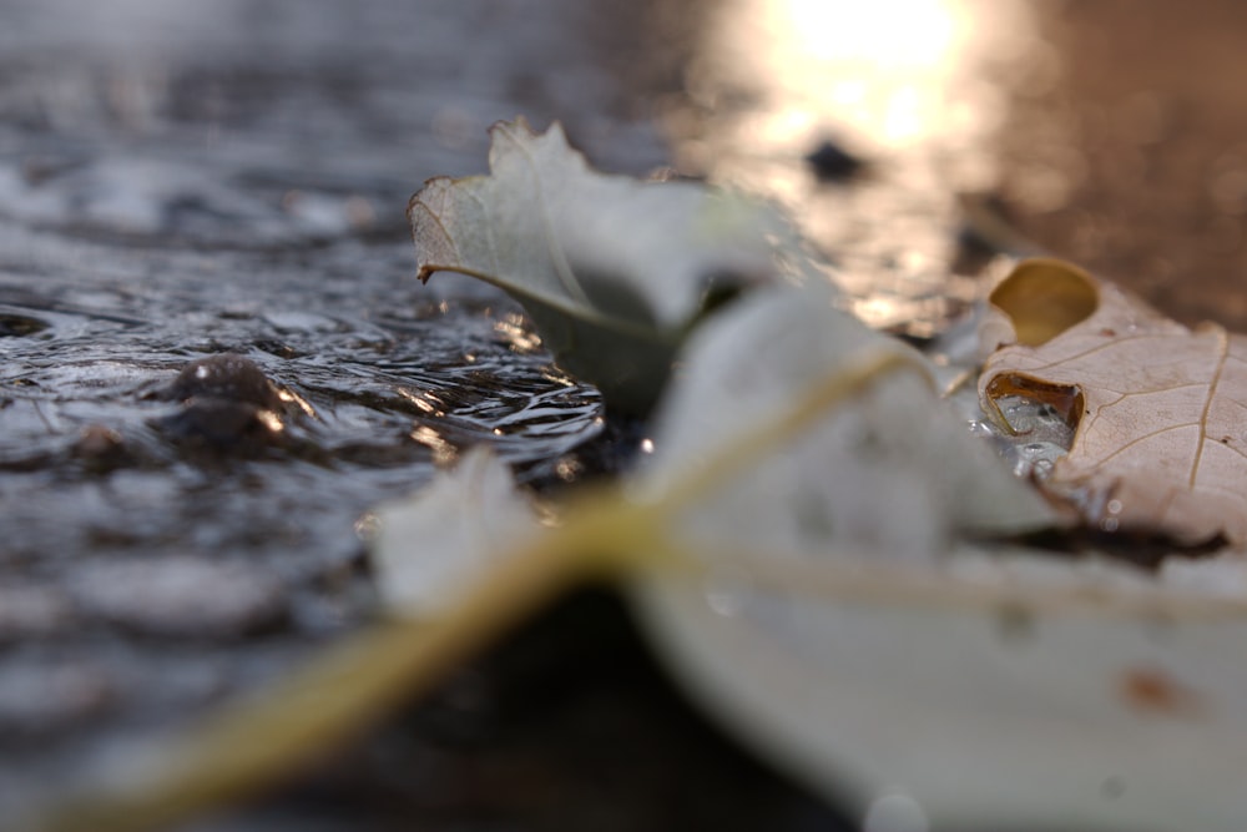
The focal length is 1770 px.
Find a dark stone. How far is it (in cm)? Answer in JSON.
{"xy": [225, 382], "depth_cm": 19.1}
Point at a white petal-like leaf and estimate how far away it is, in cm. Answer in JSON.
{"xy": [448, 534], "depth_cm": 15.3}
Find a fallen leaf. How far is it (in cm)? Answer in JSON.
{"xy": [595, 253], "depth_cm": 17.3}
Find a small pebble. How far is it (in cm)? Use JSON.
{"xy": [225, 407], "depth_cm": 18.6}
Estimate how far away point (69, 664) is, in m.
0.144
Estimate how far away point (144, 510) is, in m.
0.168
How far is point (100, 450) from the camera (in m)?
0.178
